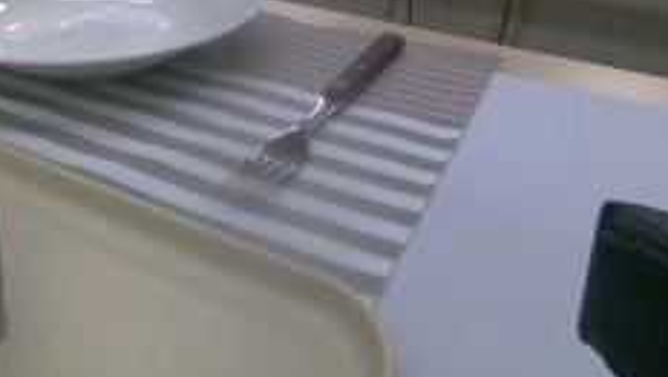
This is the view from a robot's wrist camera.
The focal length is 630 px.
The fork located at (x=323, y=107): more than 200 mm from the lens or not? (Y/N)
Y

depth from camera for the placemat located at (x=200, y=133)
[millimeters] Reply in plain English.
The depth of the placemat located at (x=200, y=133) is 301 mm.

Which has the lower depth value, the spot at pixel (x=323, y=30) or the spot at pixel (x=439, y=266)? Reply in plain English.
When the spot at pixel (x=323, y=30) and the spot at pixel (x=439, y=266) are compared by distance to the camera, the closer is the spot at pixel (x=439, y=266).

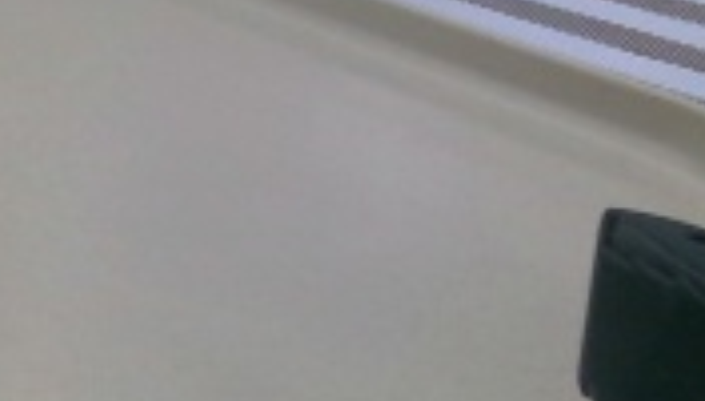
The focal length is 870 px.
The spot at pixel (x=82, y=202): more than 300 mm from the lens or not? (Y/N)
N

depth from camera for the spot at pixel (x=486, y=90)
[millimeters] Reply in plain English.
The depth of the spot at pixel (x=486, y=90) is 225 mm.

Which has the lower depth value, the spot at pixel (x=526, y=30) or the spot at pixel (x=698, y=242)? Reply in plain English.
When the spot at pixel (x=526, y=30) and the spot at pixel (x=698, y=242) are compared by distance to the camera, the closer is the spot at pixel (x=698, y=242).

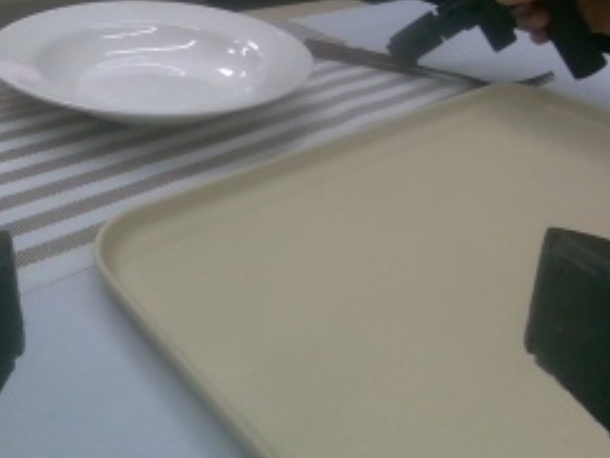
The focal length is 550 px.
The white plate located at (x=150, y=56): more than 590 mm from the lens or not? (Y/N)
N

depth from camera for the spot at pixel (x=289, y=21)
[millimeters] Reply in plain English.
The depth of the spot at pixel (x=289, y=21) is 571 mm.

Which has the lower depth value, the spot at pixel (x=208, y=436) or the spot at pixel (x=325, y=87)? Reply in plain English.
When the spot at pixel (x=208, y=436) and the spot at pixel (x=325, y=87) are compared by distance to the camera, the closer is the spot at pixel (x=208, y=436).

